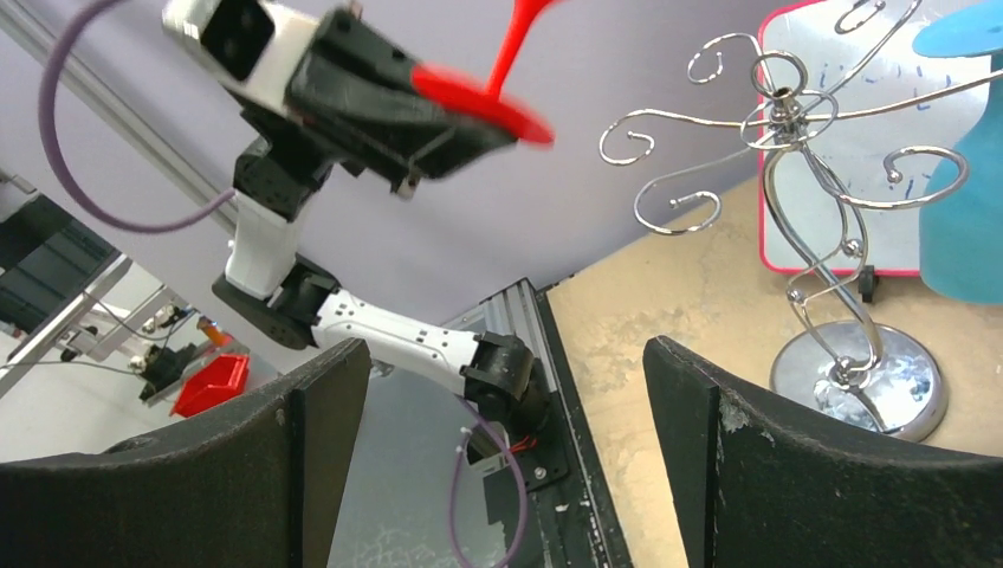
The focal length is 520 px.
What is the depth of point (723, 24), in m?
0.698
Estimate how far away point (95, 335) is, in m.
1.008
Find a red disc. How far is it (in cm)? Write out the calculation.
Pixel: (444, 85)
Endpoints: (413, 73), (553, 135)
Apparent span = √((553 - 413)² + (135 - 73)²) = 153 px
Actual span ≈ 8.2 cm
Depth = focal length · actual span / apparent span = 520 · 8.2 / 153 = 27.9 cm
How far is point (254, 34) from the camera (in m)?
0.271
